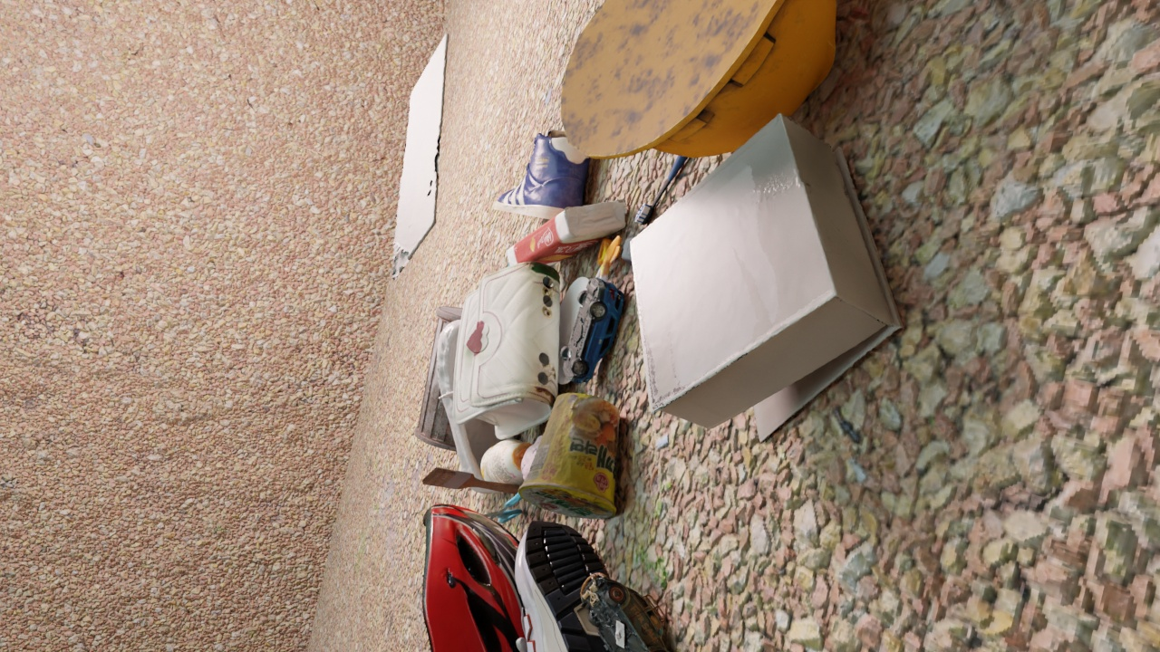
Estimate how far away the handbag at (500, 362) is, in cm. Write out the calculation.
Opposite edges: (511, 266), (502, 440)
Actual span across the line of sight ≈ 22.1 cm
Span in pixels = √((511 - 502)² + (440 - 266)²) = 174 px
Focal length ≈ 830 px
Distance from the camera = focal length · actual span / span in pixels = 830 · 22.1 / 174 = 105.4 cm
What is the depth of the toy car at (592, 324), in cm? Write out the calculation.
Opposite edges: (594, 277), (586, 382)
Actual span across the line of sight ≈ 11.7 cm
Span in pixels = √((594 - 586)² + (382 - 277)²) = 105 px
Distance from the camera = focal length · actual span / span in pixels = 830 · 11.7 / 105 = 92.5 cm
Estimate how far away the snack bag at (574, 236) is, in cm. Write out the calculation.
Opposite edges: (507, 262), (625, 202)
Actual span across the line of sight ≈ 16.5 cm
Span in pixels = √((625 - 507)² + (262 - 202)²) = 132 px
Distance from the camera = focal length · actual span / span in pixels = 830 · 16.5 / 132 = 103.8 cm
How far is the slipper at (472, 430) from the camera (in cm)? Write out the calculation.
Opposite edges: (439, 333), (481, 477)
Actual span across the line of sight ≈ 20.6 cm
Span in pixels = √((481 - 439)² + (477 - 333)²) = 150 px
Distance from the camera = focal length · actual span / span in pixels = 830 · 20.6 / 150 = 114.0 cm
